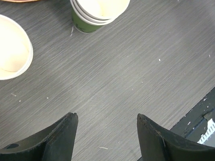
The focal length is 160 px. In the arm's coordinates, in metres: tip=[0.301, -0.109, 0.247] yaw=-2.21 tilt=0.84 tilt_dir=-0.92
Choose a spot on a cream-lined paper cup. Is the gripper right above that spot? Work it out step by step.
Cream-lined paper cup: at (3, 46)
Where the gripper would land: (78, 97)
Offset right in the image: about -0.139 m
Offset up in the image: about 0.101 m
Image right, in the arm's axes = (cos(yaw), sin(yaw)) = (cos(-2.21), sin(-2.21)) = (-0.597, -0.803)
Image up, in the arm's axes = (-sin(yaw), cos(yaw)) = (0.803, -0.597)
Move = offset right * image right + offset up * image up = -0.139 * (-0.597, -0.803) + 0.101 * (0.803, -0.597) = (0.164, 0.051) m
Goal = tip + move = (0.301, -0.109) + (0.164, 0.051) = (0.465, -0.058) m
Distance to move = sqrt(0.164^2 + 0.051^2) = 0.172 m
Lined up (within 0.02 m)? 0.172 >= 0.02, so no
